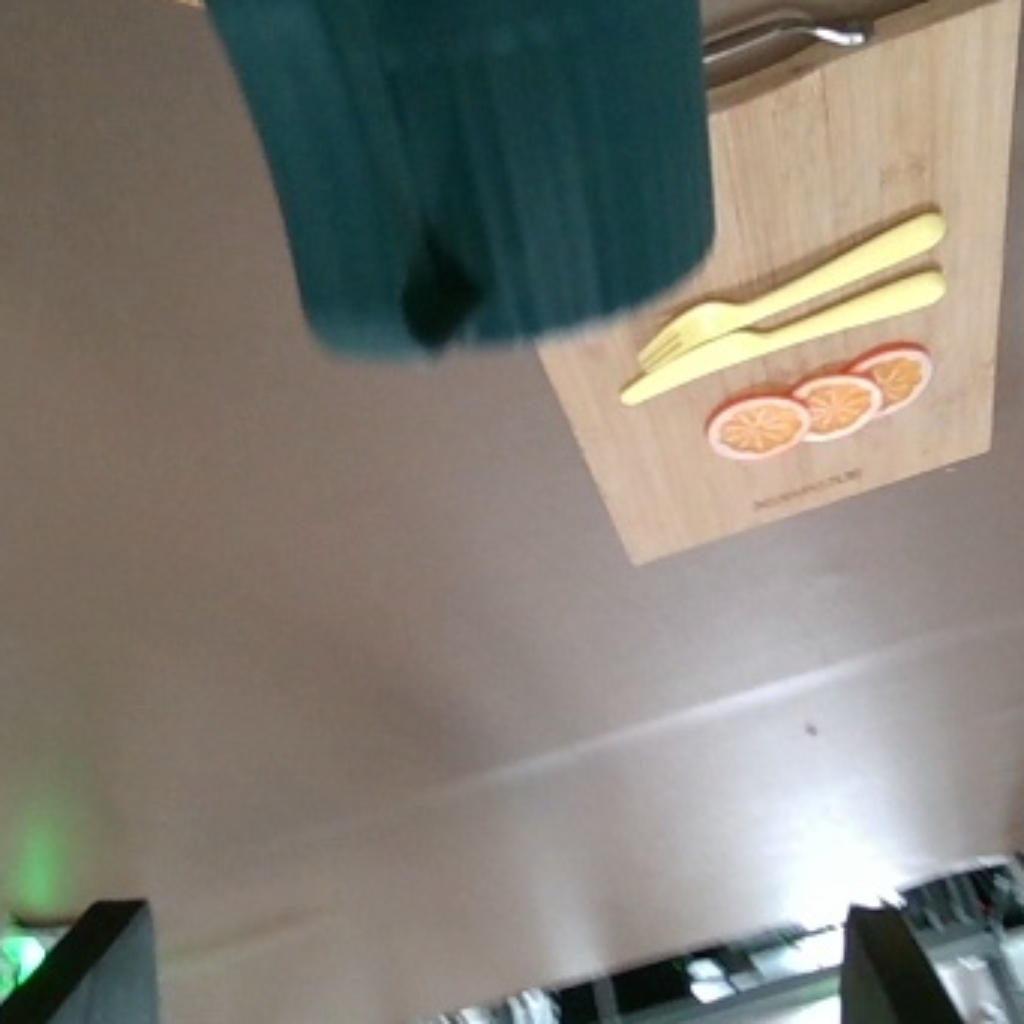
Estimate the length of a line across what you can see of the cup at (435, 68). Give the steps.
Physical size ≈ 6.6 cm
Opposite edges: (238, 82), (697, 50)
Apparent size = sqrt((697 - 238)^2 + (82 - 50)^2) = 460 px
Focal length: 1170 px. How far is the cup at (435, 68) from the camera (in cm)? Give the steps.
Depth = focal length * physical size / apparent size = 1170 * 6.6 / 460 = 16.8 cm
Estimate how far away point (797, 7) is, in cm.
46.8
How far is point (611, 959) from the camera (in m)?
1.634
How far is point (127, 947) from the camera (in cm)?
14.2
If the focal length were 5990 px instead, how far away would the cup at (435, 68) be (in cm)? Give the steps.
Depth = focal length * physical size / apparent size = 5990 * 6.6 / 460 = 85.9 cm
